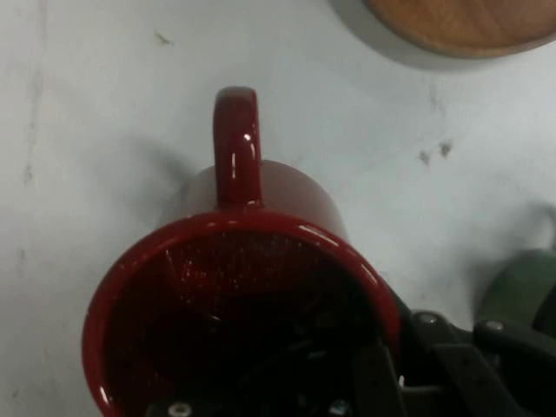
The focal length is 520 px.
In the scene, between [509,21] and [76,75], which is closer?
[509,21]

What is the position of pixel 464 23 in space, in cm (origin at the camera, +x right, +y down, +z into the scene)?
(9.3, -9.3, 26.5)

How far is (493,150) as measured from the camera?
277 millimetres

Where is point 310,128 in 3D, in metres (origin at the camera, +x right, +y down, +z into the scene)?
(0.017, -0.043, 0.281)

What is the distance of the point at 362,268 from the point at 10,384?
240mm

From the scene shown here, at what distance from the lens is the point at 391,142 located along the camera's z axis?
27.9 cm

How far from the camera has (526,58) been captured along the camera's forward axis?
277 mm

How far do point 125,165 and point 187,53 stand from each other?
0.069m

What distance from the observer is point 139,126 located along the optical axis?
285 millimetres

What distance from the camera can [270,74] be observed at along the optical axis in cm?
28.2

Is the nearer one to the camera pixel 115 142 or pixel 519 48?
pixel 519 48

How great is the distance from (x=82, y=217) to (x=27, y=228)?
3.0 centimetres

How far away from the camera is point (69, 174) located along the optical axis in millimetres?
286

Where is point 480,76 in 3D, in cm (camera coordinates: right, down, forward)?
(10.6, -6.9, 27.8)

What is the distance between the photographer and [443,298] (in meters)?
0.278

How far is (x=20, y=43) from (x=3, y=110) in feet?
0.124

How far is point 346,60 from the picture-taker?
28.0 centimetres

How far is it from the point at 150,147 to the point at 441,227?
0.528 ft

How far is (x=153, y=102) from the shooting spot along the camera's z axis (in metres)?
0.285

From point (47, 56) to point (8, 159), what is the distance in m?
0.059
